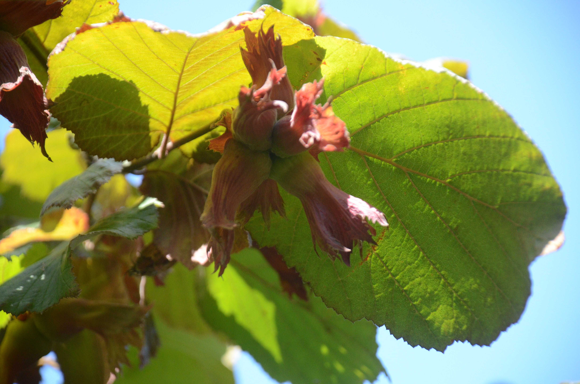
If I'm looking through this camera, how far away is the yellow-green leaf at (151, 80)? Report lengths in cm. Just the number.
19.7

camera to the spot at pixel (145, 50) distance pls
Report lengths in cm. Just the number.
18.5

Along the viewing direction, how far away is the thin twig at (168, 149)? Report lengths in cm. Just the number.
22.1

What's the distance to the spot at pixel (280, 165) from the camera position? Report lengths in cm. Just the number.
16.3

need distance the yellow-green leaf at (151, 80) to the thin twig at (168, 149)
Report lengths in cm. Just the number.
3.2

